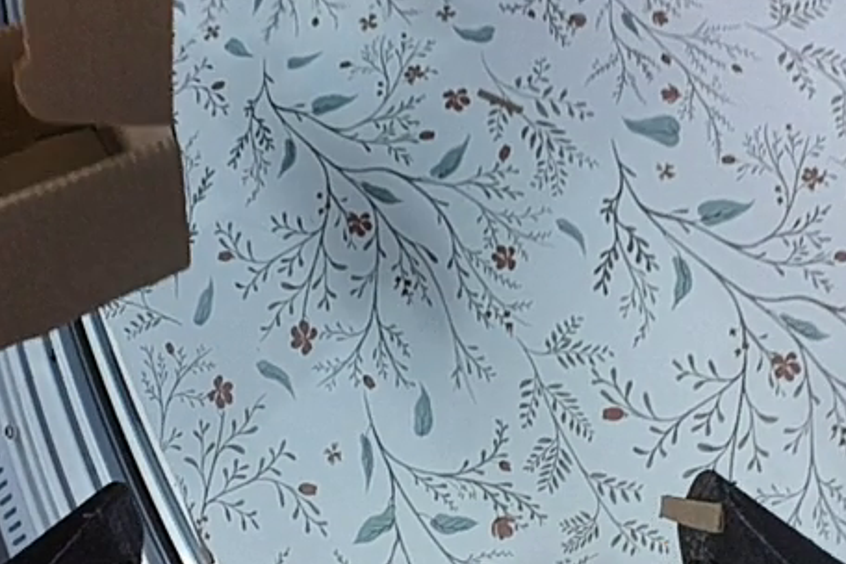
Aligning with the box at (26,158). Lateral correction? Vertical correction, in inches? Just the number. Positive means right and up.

-6.0, +0.3

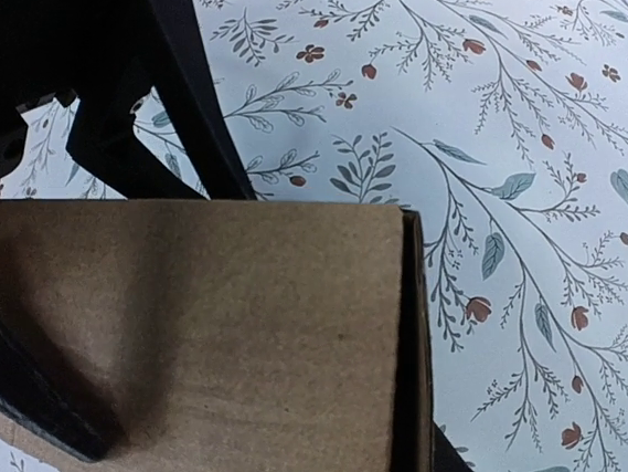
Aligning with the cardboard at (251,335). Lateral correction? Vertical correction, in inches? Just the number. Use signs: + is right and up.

-0.6, +1.8

